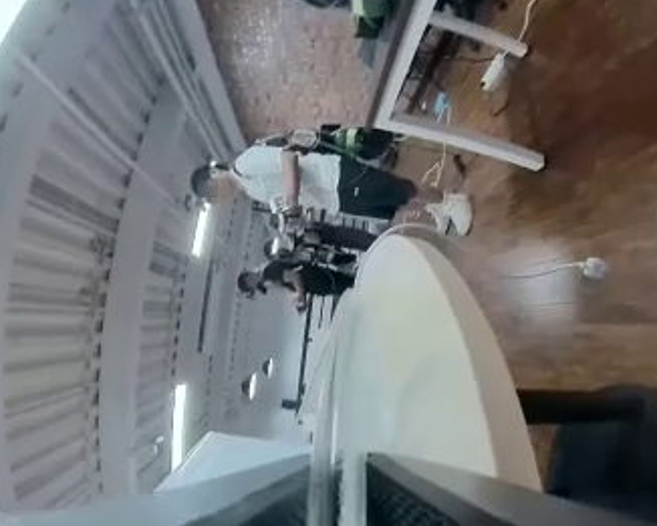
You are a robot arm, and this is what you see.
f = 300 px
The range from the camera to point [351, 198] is six feet.
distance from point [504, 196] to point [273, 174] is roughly four feet
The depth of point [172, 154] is ten feet.
